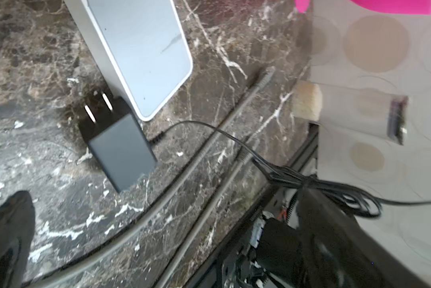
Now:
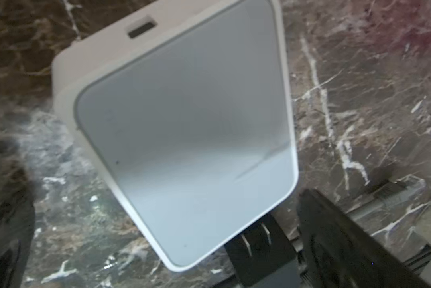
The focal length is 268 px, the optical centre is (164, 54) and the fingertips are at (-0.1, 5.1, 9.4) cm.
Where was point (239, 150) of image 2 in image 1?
[157, 32]
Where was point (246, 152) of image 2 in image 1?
[161, 35]
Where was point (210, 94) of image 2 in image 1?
[138, 0]
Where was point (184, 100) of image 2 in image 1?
[128, 1]
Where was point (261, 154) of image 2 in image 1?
[169, 39]
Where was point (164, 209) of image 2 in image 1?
[133, 67]
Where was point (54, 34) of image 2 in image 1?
out of view
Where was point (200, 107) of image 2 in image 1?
[135, 7]
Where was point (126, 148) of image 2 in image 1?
[109, 20]
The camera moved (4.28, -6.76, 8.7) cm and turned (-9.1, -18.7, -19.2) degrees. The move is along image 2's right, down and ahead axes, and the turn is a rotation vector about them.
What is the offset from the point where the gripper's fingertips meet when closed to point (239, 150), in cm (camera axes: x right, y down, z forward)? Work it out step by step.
Match in image 1: (157, 32)
Lens distortion: small
Without the rotation = (157, 32) rotated by (9.1, 18.7, 19.2) degrees = (262, 1)
Parallax in y = 1 - 150 = -149 px
Pixels from centre = 1 - 54 = -53 px
Depth = (focal length × move down - pixels from centre × move ahead) / parallax = (268 × (-6.76) - (-53) × 8.7) / (-149) = (-1811.68 - (-461.1)) / (-149) = -1350.58 / (-149) = 9.1 cm
Right of the camera ≈ 2.5 cm
Down from the camera ≈ 3.0 cm
Offset = (right, down, depth) - fingertips = (2.5, 3.0, 9.1) - (-0.1, 5.1, 9.4) = (2.6, -2.1, -0.3) cm
Would the fingertips close on that exact spot? no
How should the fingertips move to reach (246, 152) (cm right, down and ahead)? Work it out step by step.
Match in image 1: (161, 35)
Lens distortion: small
Without the rotation = (161, 35) rotated by (9.1, 18.7, 19.2) degrees = (266, 5)
Parallax in y = 5 - 152 = -147 px
Pixels from centre = 5 - 54 = -49 px
Depth = (focal length × move down - pixels from centre × move ahead) / parallax = (268 × (-6.76) - (-49) × 8.7) / (-147) = (-1811.68 - (-426.3)) / (-147) = -1385.38 / (-147) = 9.4 cm
Right of the camera ≈ 2.9 cm
Down from the camera ≈ 3.2 cm
Offset = (right, down, depth) - fingertips = (2.9, 3.2, 9.4) - (-0.1, 5.1, 9.4) = (3.0, -1.9, 0.0) cm
Would the fingertips close on that exact spot? maybe
